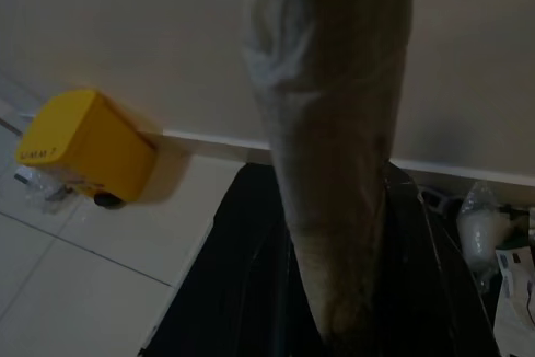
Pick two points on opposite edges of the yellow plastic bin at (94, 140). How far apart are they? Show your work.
Actual size ≈ 22.1 cm
Edges: (71, 186), (111, 107)
Size in pixels = √((111 - 71)² + (186 - 107)²) = 89 px
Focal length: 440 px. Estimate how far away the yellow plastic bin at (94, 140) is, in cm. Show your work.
Depth = focal length · actual size / size in pixels = 440 · 22.1 / 89 = 109.3 cm
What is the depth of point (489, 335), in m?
0.061
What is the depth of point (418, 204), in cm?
7.8
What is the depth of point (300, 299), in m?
0.064
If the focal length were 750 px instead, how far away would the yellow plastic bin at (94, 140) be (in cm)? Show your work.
Depth = focal length · actual size / size in pixels = 750 · 22.1 / 89 = 186.2 cm
